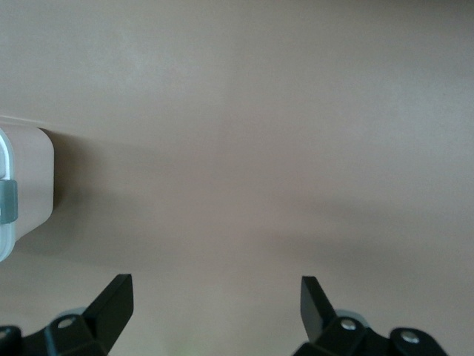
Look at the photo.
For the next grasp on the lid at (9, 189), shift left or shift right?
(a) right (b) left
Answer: (b) left
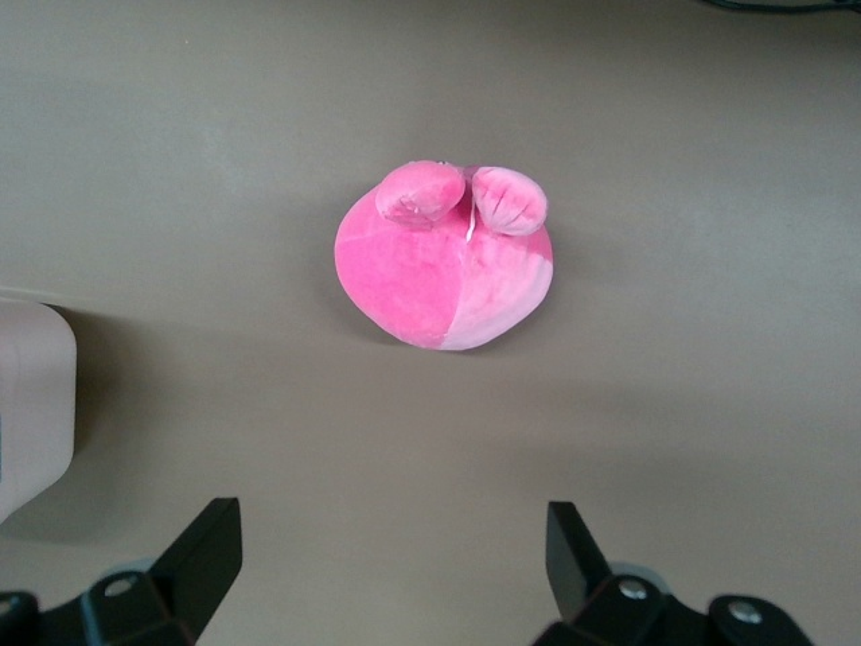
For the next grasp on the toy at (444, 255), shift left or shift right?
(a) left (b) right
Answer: (b) right
